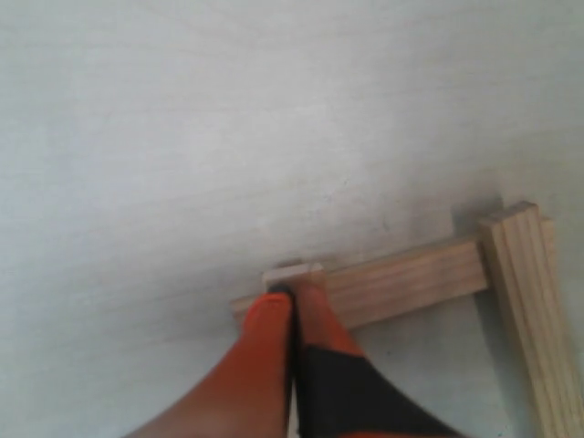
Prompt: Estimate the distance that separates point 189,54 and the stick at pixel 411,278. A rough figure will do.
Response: 91 mm.

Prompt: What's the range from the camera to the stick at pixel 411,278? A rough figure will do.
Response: 137 mm.

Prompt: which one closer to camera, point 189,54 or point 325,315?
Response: Point 325,315.

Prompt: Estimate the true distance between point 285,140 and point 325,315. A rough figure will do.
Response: 54 mm.

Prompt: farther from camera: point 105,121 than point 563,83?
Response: No.

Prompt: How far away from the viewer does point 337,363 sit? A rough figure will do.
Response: 80 mm.

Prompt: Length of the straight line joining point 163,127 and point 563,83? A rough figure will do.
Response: 131 mm.

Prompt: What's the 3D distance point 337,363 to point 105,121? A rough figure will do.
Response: 85 mm.

